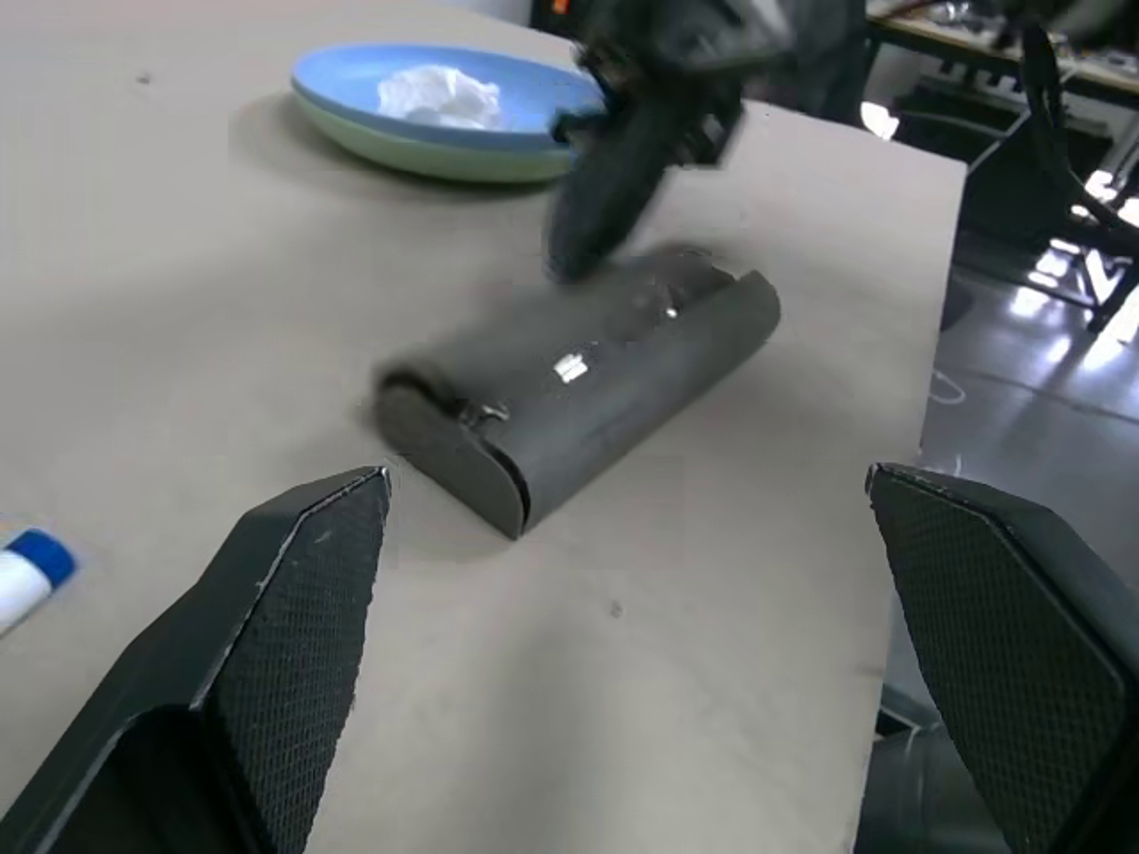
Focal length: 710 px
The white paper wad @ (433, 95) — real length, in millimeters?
around 62 mm
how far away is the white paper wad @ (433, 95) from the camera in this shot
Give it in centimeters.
Somewhere near 34.7 cm.
